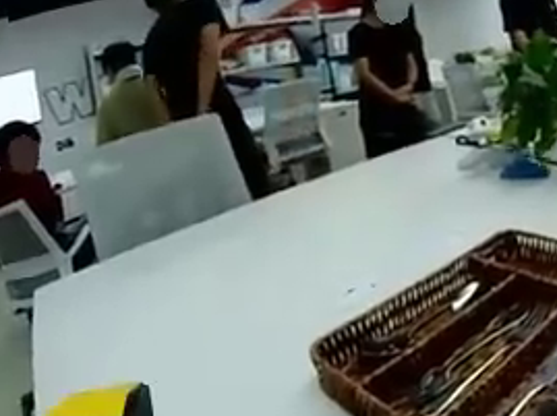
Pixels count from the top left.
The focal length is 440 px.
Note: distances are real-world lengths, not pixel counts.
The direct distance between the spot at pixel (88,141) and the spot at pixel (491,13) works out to 17.8 feet.
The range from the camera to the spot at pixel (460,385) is 1.2 feet.
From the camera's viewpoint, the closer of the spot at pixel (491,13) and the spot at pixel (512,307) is the spot at pixel (512,307).
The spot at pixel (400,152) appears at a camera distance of 4.5 feet.
